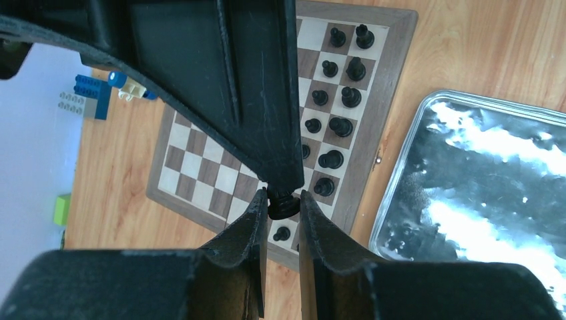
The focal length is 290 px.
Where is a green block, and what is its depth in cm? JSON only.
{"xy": [63, 199], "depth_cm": 52.0}
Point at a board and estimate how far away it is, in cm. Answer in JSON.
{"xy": [203, 185], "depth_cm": 36.8}
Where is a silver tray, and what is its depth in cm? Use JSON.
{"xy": [472, 208], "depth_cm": 26.8}
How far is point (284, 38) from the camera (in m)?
0.10
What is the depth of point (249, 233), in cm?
9.0
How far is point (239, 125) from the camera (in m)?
0.11
